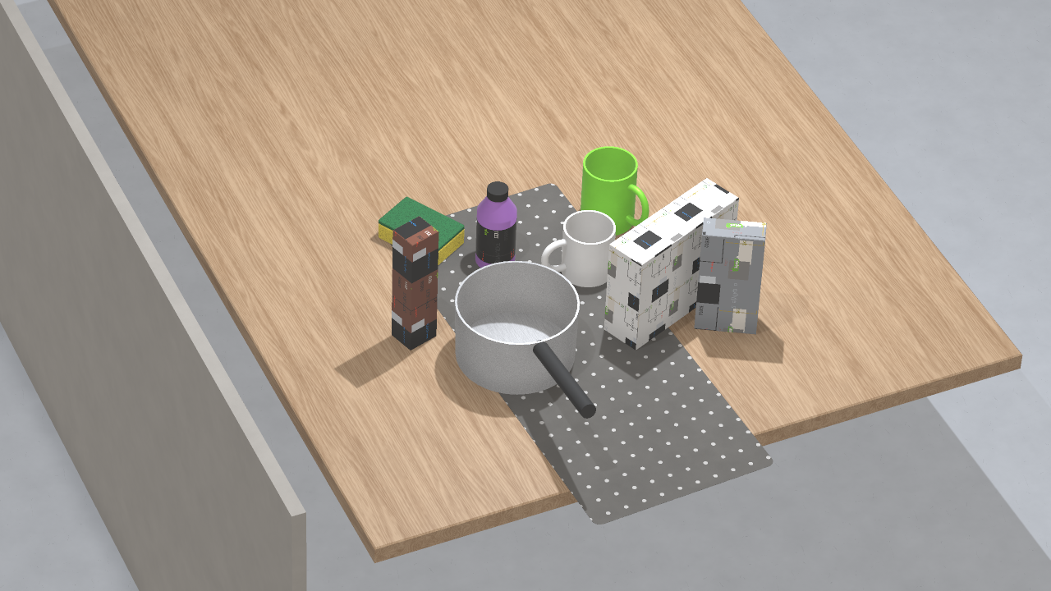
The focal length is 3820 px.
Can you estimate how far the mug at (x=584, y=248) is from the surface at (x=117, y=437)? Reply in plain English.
The vector from the surface at (x=117, y=437) to the mug at (x=584, y=248) has a length of 0.81 m.

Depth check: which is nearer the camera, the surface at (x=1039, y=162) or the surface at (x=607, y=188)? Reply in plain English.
From the camera's viewpoint, the closer of the surface at (x=1039, y=162) and the surface at (x=607, y=188) is the surface at (x=607, y=188).

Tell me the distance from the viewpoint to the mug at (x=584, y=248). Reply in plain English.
Measured from the camera, the mug at (x=584, y=248) is 5.31 m away.

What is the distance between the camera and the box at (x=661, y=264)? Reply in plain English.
By my estimate, the box at (x=661, y=264) is 5.20 m from the camera.

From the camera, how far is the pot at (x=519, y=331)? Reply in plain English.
The pot at (x=519, y=331) is at a depth of 5.28 m.

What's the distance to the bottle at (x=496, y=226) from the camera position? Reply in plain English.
Along the camera's viewing axis, the bottle at (x=496, y=226) is 5.32 m out.

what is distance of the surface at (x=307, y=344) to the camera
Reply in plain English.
The camera is separated from the surface at (x=307, y=344) by 5.26 m.

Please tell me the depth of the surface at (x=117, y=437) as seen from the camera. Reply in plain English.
In camera coordinates, the surface at (x=117, y=437) has a depth of 5.65 m.

